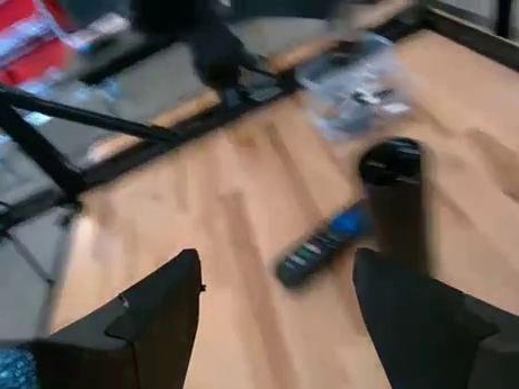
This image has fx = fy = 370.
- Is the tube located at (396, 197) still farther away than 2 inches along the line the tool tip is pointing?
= yes
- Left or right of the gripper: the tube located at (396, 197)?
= right
